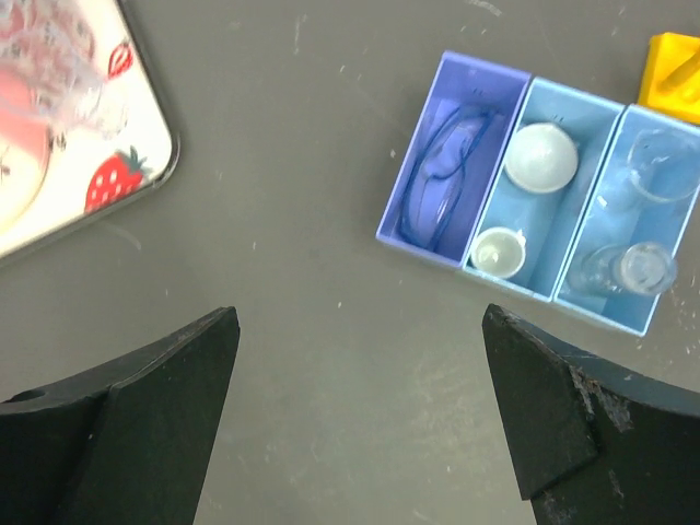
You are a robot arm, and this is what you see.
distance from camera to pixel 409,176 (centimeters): 41.8
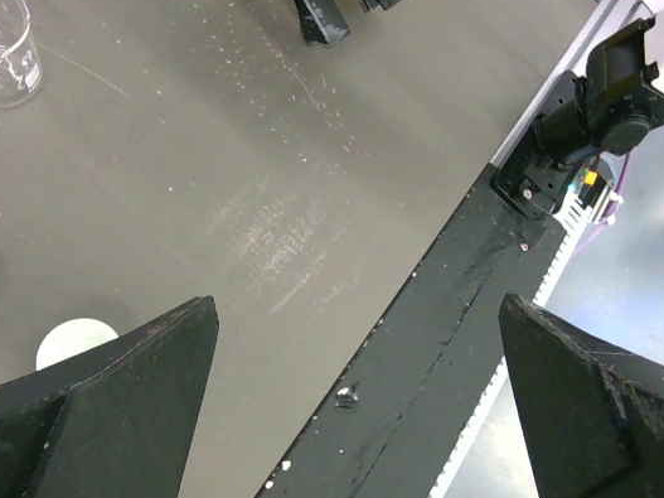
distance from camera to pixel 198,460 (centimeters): 34.0
